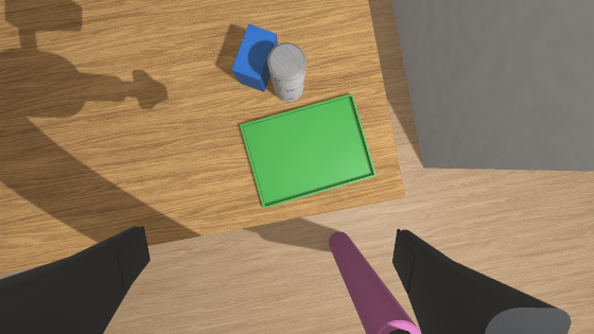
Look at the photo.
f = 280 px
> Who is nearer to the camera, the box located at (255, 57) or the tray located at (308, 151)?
The box
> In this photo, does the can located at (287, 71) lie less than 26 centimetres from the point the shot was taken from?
Nope
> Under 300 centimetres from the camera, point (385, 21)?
Yep
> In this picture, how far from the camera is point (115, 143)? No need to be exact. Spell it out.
Fifty centimetres
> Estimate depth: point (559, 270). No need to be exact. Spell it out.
One hundred fourteen centimetres
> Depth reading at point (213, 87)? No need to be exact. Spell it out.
Fifty centimetres
